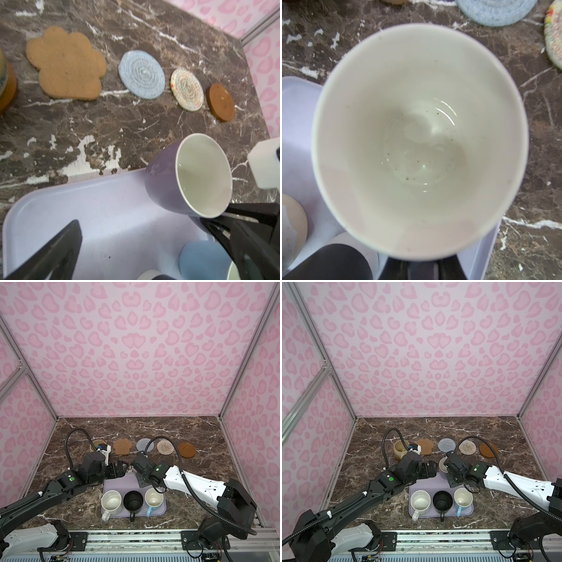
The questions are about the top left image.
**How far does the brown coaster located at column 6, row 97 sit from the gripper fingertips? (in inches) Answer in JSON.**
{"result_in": 9.4}

